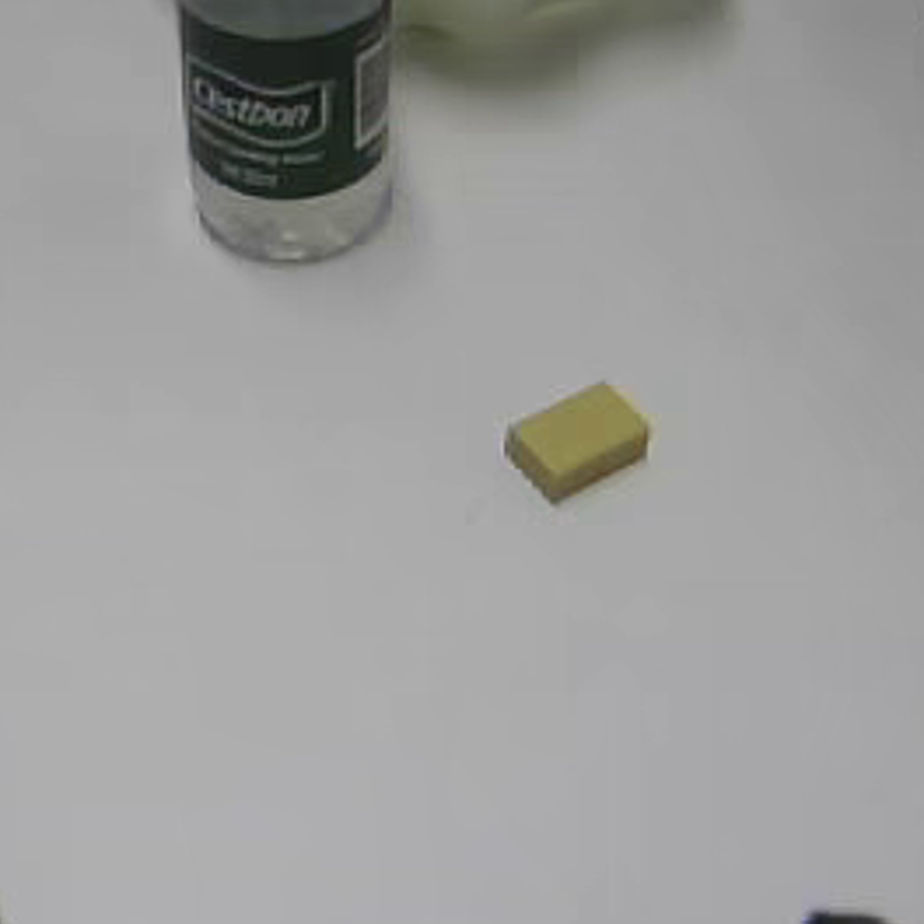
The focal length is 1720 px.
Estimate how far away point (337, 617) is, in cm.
42.1
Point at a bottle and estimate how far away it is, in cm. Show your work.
Pixel: (285, 43)
Opposite edges: (180, 31), (393, 31)
Span in pixels = 393 - 180 = 213 px
Real span ≈ 5.6 cm
Depth = focal length * real span / span in pixels = 1720 * 5.6 / 213 = 45.2 cm
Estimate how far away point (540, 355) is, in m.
0.48
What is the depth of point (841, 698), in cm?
40.9
